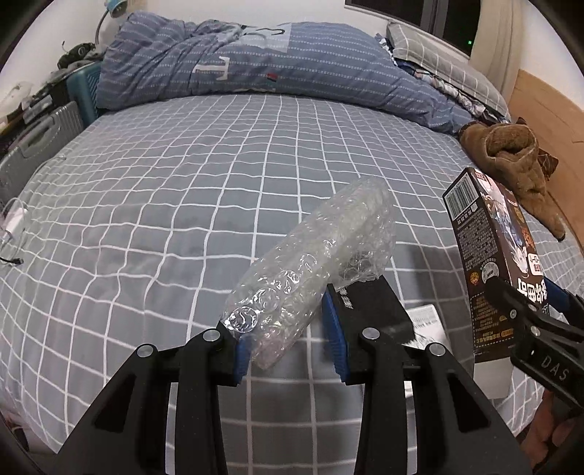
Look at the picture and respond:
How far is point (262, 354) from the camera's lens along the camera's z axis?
8.8cm

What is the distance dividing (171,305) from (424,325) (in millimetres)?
214

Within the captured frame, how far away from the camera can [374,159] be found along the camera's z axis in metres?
0.394

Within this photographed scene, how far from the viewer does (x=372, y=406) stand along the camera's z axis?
4.4 cm

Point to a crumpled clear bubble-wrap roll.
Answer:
(314, 263)

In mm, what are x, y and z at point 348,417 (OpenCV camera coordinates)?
(45, 137, 130)

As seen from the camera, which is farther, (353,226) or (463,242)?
(463,242)

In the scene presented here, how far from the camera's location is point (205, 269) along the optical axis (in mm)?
202

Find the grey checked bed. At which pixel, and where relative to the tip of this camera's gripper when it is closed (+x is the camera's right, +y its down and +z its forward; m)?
[183, 205], offset (-0.132, -0.078, 0.123)

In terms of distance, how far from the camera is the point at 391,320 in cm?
14.9

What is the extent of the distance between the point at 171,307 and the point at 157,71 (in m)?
0.785

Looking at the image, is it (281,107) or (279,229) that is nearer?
(279,229)

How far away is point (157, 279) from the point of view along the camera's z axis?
0.187m

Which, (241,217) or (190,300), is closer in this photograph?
(190,300)

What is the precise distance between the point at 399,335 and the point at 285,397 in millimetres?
97

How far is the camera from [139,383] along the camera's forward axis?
0.047 metres

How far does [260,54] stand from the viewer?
51.7 centimetres

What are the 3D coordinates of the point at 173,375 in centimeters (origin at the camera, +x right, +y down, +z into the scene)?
(-4.1, 4.8, 6.1)

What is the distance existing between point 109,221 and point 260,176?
0.728 ft
